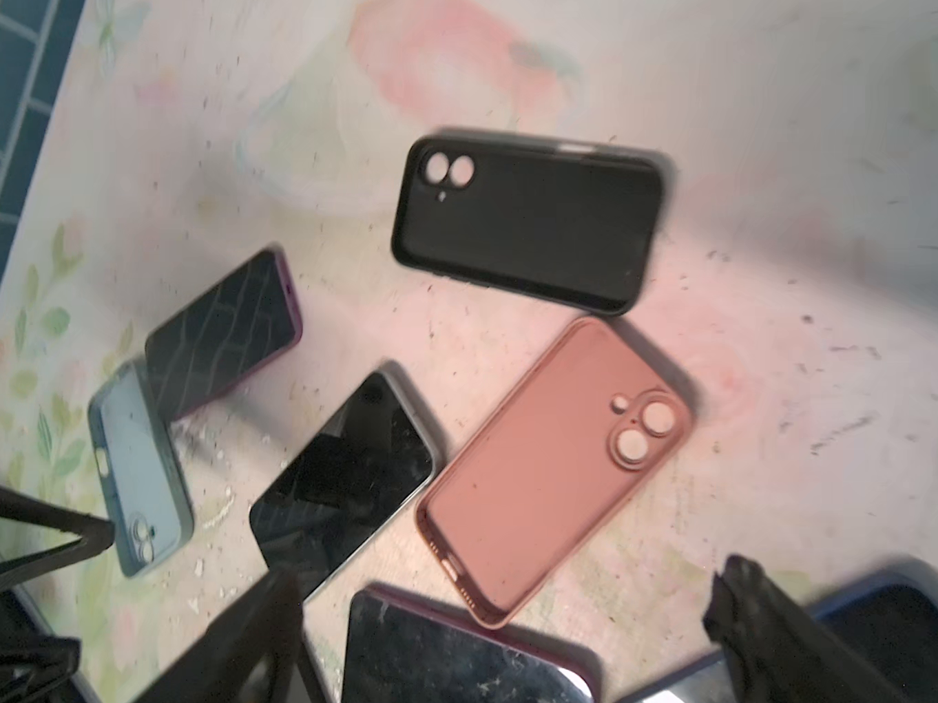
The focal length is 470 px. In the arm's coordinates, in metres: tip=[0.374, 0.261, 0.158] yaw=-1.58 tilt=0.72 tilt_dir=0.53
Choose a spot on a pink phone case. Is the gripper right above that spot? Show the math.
Pink phone case: at (589, 422)
Where the gripper would land: (618, 468)
Gap right in the picture ≈ -0.014 m
Gap up in the picture ≈ 0.021 m
Picture right, in the arm's axes = (cos(yaw), sin(yaw)) = (cos(-1.58), sin(-1.58)) = (-0.009, -1.000)
Picture up, in the arm's axes = (-sin(yaw), cos(yaw)) = (1.000, -0.009)
Move = gap right × picture right + gap up × picture up = -0.014 × (-0.009, -1.000) + 0.021 × (1.000, -0.009) = (0.021, 0.014) m
Target = tip + move = (0.374, 0.261) + (0.021, 0.014) = (0.395, 0.275) m
Distance to move = √(0.021² + 0.014²) = 0.025 m
Lined up (within 0.02 m)? 0.025 ≥ 0.02, so no
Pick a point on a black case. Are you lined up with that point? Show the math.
Black case: at (547, 229)
Where the gripper would land: (618, 468)
Gap right in the picture ≈ -0.032 m
Gap up in the picture ≈ 0.116 m
Picture right, in the arm's axes = (cos(yaw), sin(yaw)) = (cos(-1.58), sin(-1.58)) = (-0.009, -1.000)
Picture up, in the arm's axes = (-sin(yaw), cos(yaw)) = (1.000, -0.009)
Move = gap right × picture right + gap up × picture up = -0.032 × (-0.009, -1.000) + 0.116 × (1.000, -0.009) = (0.116, 0.031) m
Target = tip + move = (0.374, 0.261) + (0.116, 0.031) = (0.490, 0.292) m
Distance to move = √(0.116² + 0.031²) = 0.120 m
Lined up (within 0.02 m)? 0.120 ≥ 0.02, so no
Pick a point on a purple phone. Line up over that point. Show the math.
Purple phone: at (240, 324)
Where the gripper would land: (618, 468)
Gap right in the picture ≈ -0.264 m
Gap up in the picture ≈ 0.080 m
Picture right, in the arm's axes = (cos(yaw), sin(yaw)) = (cos(-1.58), sin(-1.58)) = (-0.009, -1.000)
Picture up, in the arm's axes = (-sin(yaw), cos(yaw)) = (1.000, -0.009)
Move = gap right × picture right + gap up × picture up = -0.264 × (-0.009, -1.000) + 0.080 × (1.000, -0.009) = (0.082, 0.263) m
Target = tip + move = (0.374, 0.261) + (0.082, 0.263) = (0.456, 0.524) m
Distance to move = √(0.082² + 0.263²) = 0.275 m
Already lined up (within 0.02 m)? 0.275 ≥ 0.02, so no
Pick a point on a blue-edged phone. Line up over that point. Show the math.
Blue-edged phone: at (148, 502)
Where the gripper would land: (618, 468)
Gap right in the picture ≈ -0.364 m
Gap up in the picture ≈ -0.045 m
Picture right, in the arm's axes = (cos(yaw), sin(yaw)) = (cos(-1.58), sin(-1.58)) = (-0.009, -1.000)
Picture up, in the arm's axes = (-sin(yaw), cos(yaw)) = (1.000, -0.009)
Move = gap right × picture right + gap up × picture up = -0.364 × (-0.009, -1.000) + (-0.045) × (1.000, -0.009) = (-0.042, 0.364) m
Target = tip + move = (0.374, 0.261) + (-0.042, 0.364) = (0.332, 0.625) m
Distance to move = √((-0.042)² + 0.364²) = 0.366 m
Already lined up (within 0.02 m)? 0.366 ≥ 0.02, so no
